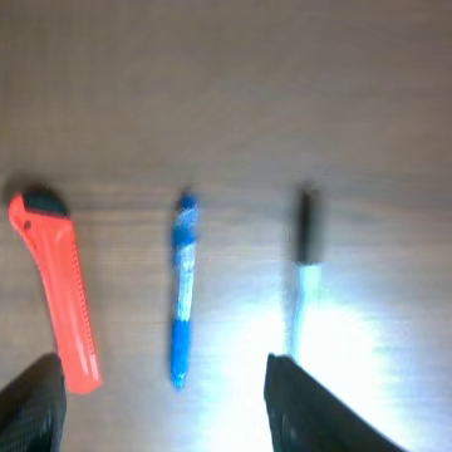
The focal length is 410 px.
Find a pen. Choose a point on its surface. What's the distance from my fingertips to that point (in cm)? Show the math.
Where the fingertips would meet: at (166, 374), depth: about 9.5 cm
Pen: at (186, 221), depth: about 27.7 cm
Forward = object depth - fingertip depth = 27.7 - 9.5 = 18.2 cm
Right of the fingertips: about 1.3 cm
Down from the fingertips: about -3.7 cm
Distance = sqrt(forward^2 + right^2 + down^2) = sqrt(18.2^2 + 1.3^2 + (-3.7)^2) = 18.6 cm
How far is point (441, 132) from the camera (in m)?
0.287
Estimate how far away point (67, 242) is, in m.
0.264
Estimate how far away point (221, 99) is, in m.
0.269
